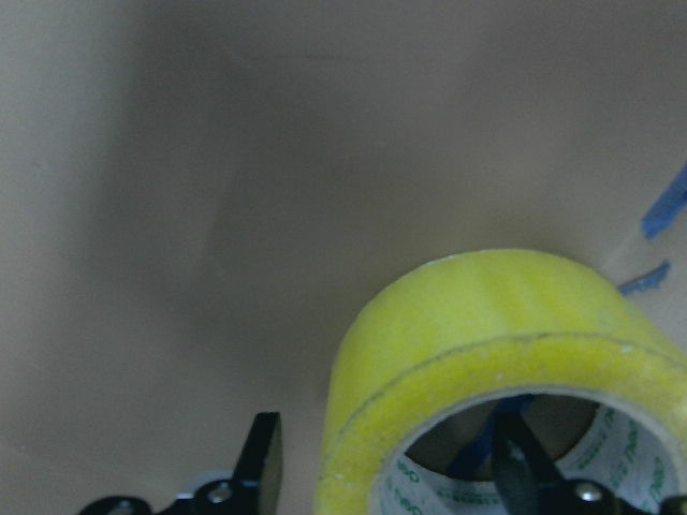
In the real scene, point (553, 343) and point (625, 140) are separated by 62 mm, point to point.
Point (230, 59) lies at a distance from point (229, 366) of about 94 mm.
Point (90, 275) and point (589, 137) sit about 149 mm from each other.
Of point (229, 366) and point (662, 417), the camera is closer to point (662, 417).
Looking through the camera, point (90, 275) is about 152 mm away.
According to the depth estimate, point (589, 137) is 132 mm from the camera.
